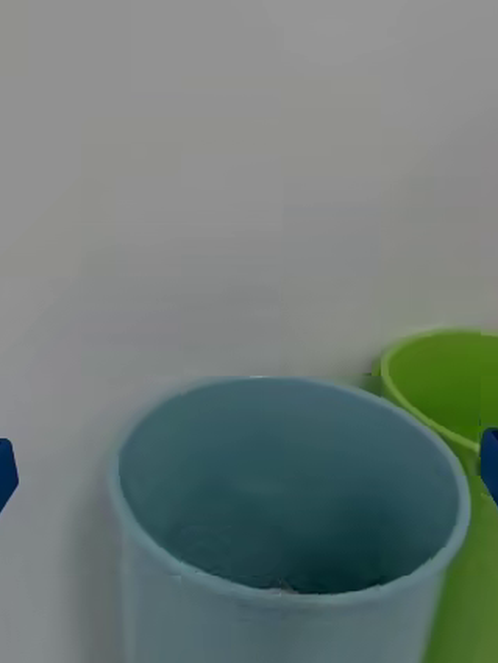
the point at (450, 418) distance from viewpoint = 0.460 meters
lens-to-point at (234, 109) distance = 0.304 meters
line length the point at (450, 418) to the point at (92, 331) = 0.278 meters
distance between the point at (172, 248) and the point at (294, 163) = 0.083 meters
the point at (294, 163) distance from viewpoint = 0.332 meters
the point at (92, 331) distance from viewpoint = 0.316 meters
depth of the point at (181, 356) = 0.348 meters
